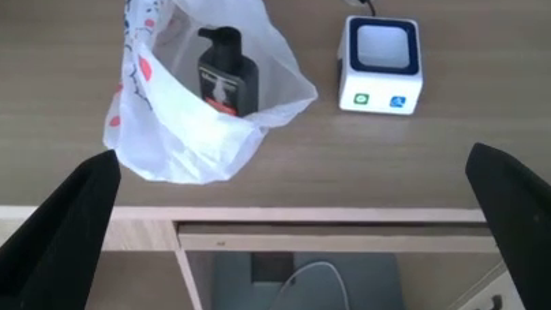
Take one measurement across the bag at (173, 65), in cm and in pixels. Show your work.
Real span ~ 24.0 cm
Edges: (111, 104), (265, 9)
Apparent span = sqrt((265 - 111)**2 + (104 - 9)**2) = 181 px
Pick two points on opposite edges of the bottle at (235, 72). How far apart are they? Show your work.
Real span ~ 6.4 cm
Edges: (199, 72), (257, 72)
Apparent span = 257 - 199 = 58 px
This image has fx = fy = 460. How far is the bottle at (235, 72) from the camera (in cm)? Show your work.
Depth = focal length * real span / apparent span = 460 * 6.4 / 58 = 50.8 cm
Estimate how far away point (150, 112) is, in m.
0.519
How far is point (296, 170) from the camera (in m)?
0.541
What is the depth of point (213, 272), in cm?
119.0
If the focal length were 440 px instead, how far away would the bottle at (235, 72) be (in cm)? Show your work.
Depth = focal length * real span / apparent span = 440 * 6.4 / 58 = 48.6 cm
